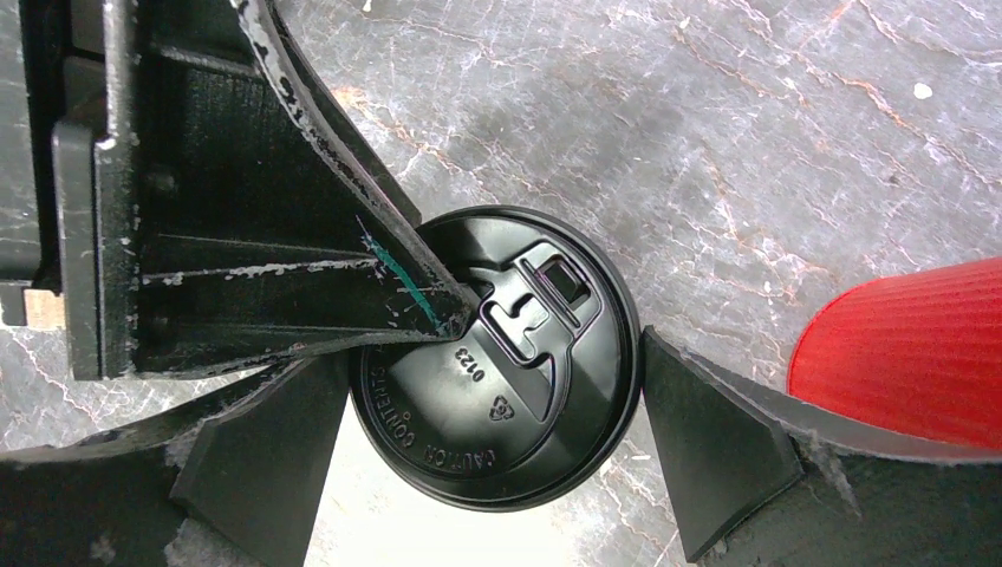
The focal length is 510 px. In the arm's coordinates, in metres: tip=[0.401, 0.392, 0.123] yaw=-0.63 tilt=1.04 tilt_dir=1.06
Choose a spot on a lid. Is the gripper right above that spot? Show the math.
Lid: pixel (495, 410)
Where the gripper would land: (493, 342)
Gap right in the picture ≈ 0.002 m
Gap up in the picture ≈ -0.018 m
Picture right, in the arm's axes = (cos(yaw), sin(yaw)) = (cos(-0.63), sin(-0.63)) = (0.808, -0.589)
Picture up, in the arm's axes = (-sin(yaw), cos(yaw)) = (0.589, 0.808)
Move = gap right × picture right + gap up × picture up = 0.002 × (0.808, -0.589) + (-0.018) × (0.589, 0.808) = (-0.009, -0.016) m
New position = tip + move = (0.401, 0.392) + (-0.009, -0.016) = (0.392, 0.376) m
Distance to move = √((-0.009)² + (-0.016)²) = 0.018 m
Lined up (within 0.02 m)? 0.018 < 0.02, so yes
